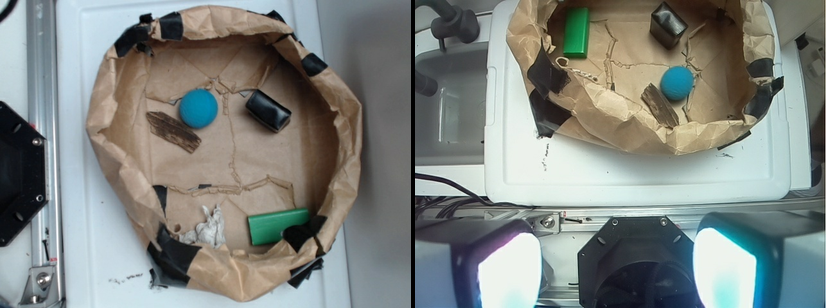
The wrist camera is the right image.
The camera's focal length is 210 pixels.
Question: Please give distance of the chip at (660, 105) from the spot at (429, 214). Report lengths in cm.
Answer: around 35.9 cm

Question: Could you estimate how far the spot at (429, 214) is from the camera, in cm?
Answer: around 28.6 cm

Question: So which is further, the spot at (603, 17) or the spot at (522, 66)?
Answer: the spot at (603, 17)

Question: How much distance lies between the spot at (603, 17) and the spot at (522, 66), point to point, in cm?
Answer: around 15.7 cm

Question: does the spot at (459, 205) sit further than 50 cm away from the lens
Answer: nope

